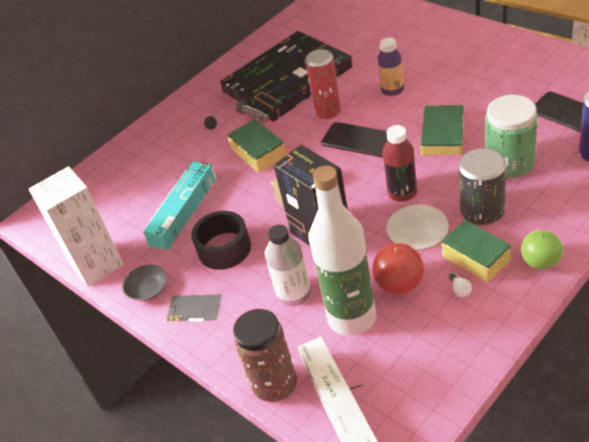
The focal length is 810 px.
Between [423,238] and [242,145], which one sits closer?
[423,238]

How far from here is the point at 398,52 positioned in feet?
5.154

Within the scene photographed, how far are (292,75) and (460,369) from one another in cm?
76.8

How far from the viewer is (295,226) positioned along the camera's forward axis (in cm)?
137.0

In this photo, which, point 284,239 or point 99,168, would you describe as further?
point 99,168

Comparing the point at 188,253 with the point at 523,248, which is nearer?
the point at 523,248

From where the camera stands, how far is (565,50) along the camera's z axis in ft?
5.358

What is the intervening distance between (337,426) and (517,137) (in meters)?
0.574

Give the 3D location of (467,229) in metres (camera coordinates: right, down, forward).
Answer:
(0.276, 0.014, 1.289)

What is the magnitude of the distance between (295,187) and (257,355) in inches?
12.07

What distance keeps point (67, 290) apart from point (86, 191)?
530 millimetres

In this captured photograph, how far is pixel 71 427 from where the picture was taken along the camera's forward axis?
1986 millimetres

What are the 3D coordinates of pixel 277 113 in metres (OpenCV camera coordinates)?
(-0.034, -0.215, 1.624)

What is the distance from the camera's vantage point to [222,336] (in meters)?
1.272

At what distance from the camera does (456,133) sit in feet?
4.819

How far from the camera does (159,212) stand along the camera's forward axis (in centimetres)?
144.0

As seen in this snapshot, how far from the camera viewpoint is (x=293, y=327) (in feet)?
4.139
